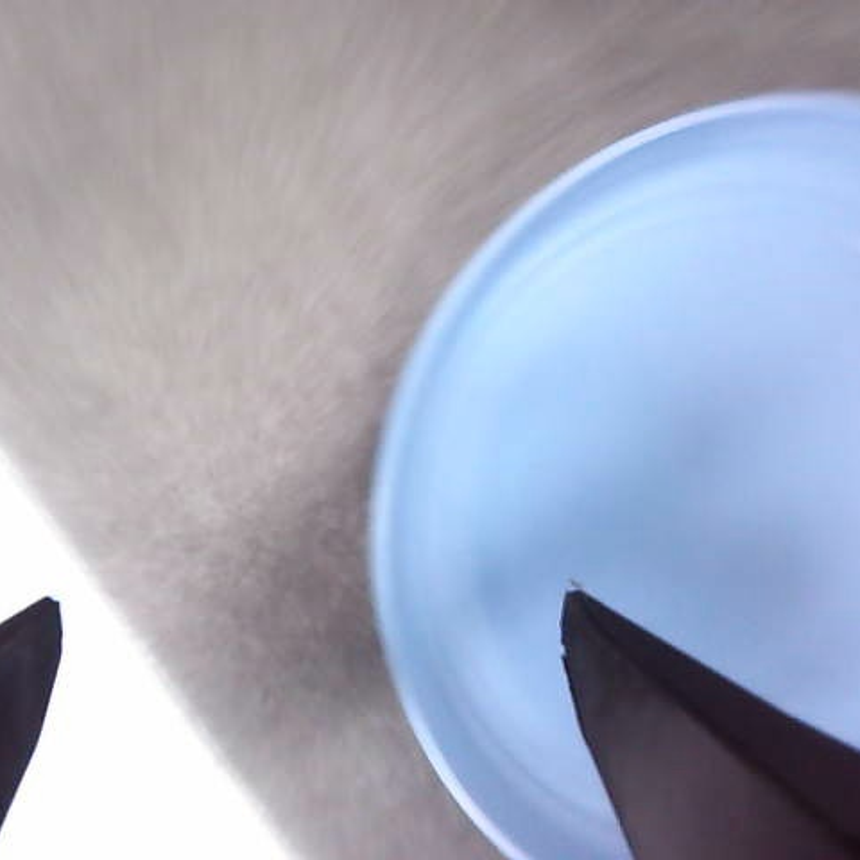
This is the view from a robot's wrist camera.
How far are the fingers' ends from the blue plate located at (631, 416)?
approximately 10.6 centimetres
